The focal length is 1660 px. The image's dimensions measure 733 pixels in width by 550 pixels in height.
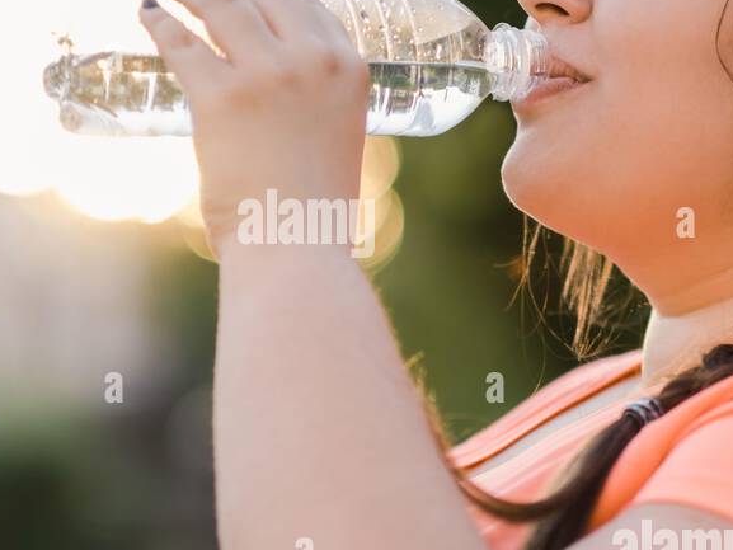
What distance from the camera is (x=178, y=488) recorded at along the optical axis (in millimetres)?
12869

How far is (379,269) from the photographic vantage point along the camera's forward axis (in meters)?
7.30

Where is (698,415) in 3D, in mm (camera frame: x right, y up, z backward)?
(302, -129, -1526)

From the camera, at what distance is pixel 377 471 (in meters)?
1.36

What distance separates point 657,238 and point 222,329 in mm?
637

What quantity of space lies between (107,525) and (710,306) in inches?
333

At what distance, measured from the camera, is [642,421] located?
166 cm

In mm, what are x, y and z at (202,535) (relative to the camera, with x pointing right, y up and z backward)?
(-992, -1576, -10002)

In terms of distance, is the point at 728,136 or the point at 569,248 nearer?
the point at 728,136

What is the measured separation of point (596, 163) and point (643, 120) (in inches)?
2.7

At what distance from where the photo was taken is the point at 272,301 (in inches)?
56.9

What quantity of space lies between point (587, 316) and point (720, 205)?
31.1 inches

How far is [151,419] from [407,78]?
14.3 m

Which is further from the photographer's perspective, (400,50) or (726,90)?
(400,50)

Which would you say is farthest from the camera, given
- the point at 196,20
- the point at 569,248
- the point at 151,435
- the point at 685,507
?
the point at 151,435

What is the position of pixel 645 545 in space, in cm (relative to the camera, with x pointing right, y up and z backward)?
(22, -22, -134)

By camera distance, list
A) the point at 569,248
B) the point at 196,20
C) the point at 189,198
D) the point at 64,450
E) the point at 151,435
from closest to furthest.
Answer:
1. the point at 196,20
2. the point at 569,248
3. the point at 189,198
4. the point at 64,450
5. the point at 151,435

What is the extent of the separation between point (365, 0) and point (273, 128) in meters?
0.87

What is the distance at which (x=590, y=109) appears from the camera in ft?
6.06

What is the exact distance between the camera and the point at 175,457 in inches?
589

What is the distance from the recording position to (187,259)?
871 centimetres

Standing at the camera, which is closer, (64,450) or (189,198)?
(189,198)

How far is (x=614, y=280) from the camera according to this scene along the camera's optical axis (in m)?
4.07
